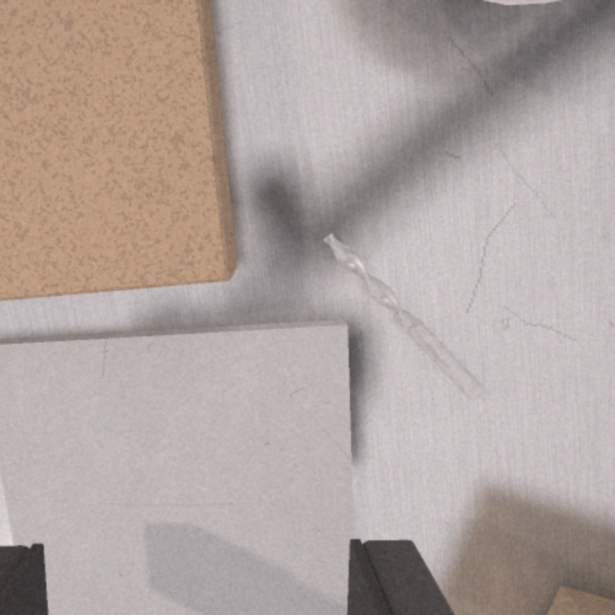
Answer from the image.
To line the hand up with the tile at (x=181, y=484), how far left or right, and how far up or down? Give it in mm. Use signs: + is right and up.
-7, +7
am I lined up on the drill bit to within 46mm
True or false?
false
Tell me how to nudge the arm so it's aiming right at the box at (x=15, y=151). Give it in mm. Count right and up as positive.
-36, +89
